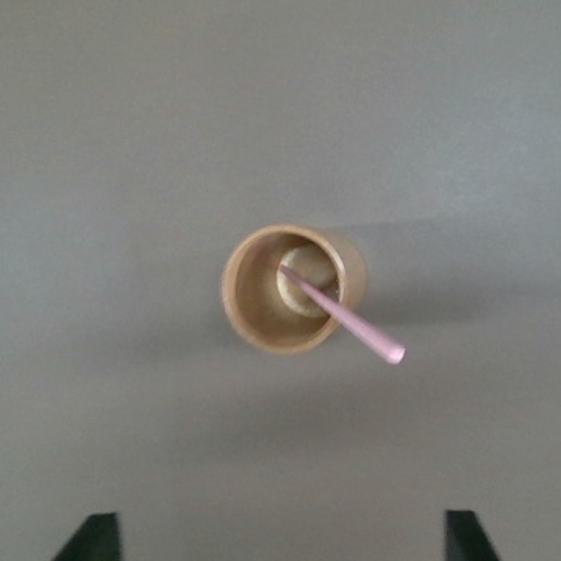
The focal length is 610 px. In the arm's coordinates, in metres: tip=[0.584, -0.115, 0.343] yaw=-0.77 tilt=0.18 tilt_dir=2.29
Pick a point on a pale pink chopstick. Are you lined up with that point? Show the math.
Pale pink chopstick: pixel (378, 343)
Spot straight below the gripper: (381, 337)
Offset right in the picture ≈ 0.012 m
Offset up in the picture ≈ 0.025 m
Picture right, in the arm's axes = (cos(yaw), sin(yaw)) = (cos(-0.77), sin(-0.77)) = (0.718, -0.696)
Picture up, in the arm's axes = (-sin(yaw), cos(yaw)) = (0.696, 0.718)
Move = offset right × picture right + offset up × picture up = 0.012 × (0.718, -0.696) + 0.025 × (0.696, 0.718) = (0.026, 0.010) m
Goal = tip + move = (0.584, -0.115) + (0.026, 0.010) = (0.610, -0.105) m
Length of the move = √(0.026² + 0.010²) = 0.028 m
Lined up (within 0.02 m)? 0.028 ≥ 0.02, so no
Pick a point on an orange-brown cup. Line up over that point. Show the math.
Orange-brown cup: pixel (267, 308)
Spot straight below the gripper: (381, 337)
Offset right in the picture ≈ -0.087 m
Offset up in the picture ≈ 0.027 m
Picture right, in the arm's axes = (cos(yaw), sin(yaw)) = (cos(-0.77), sin(-0.77)) = (0.718, -0.696)
Picture up, in the arm's axes = (-sin(yaw), cos(yaw)) = (0.696, 0.718)
Move = offset right × picture right + offset up × picture up = -0.087 × (0.718, -0.696) + 0.027 × (0.696, 0.718) = (-0.044, 0.080) m
Goal = tip + move = (0.584, -0.115) + (-0.044, 0.080) = (0.540, -0.035) m
Length of the move = √((-0.044)² + 0.080²) = 0.091 m
Already lined up (within 0.02 m)? 0.091 ≥ 0.02, so no
